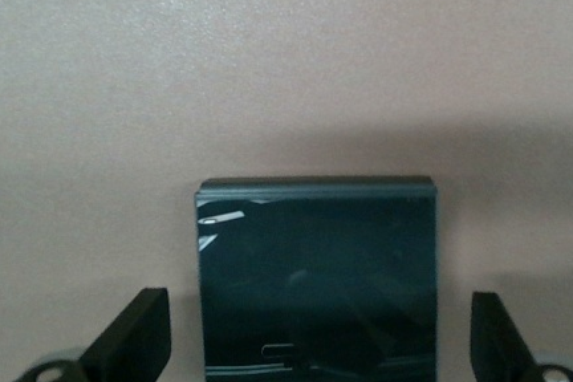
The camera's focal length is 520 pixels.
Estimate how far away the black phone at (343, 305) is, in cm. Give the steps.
Actual span: about 7.1 cm
Opposite edges: (202, 305), (437, 305)
Span in pixels = 437 - 202 = 235 px
Depth = focal length * actual span / span in pixels = 520 * 7.1 / 235 = 15.7 cm
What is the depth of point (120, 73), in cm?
16.6
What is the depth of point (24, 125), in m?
0.167
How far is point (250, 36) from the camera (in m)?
0.164
